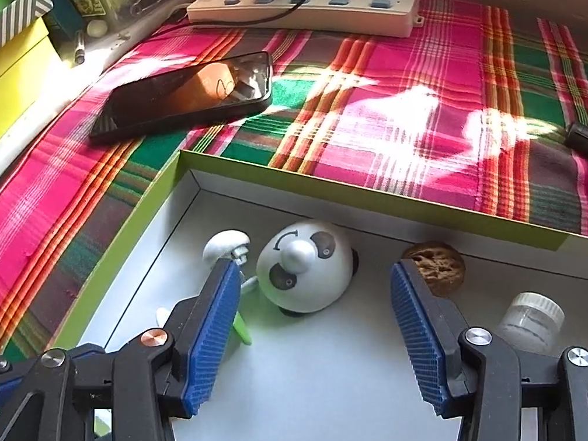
Operator: If the two objects switched spots, which would shift left in the camera's view, the black phone or the power strip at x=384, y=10?
(a) the black phone
(b) the power strip
Robot: b
Operator: If someone looks at this photo as it is, which side, right or left, should they search for the power strip?
(a) left
(b) right
Robot: b
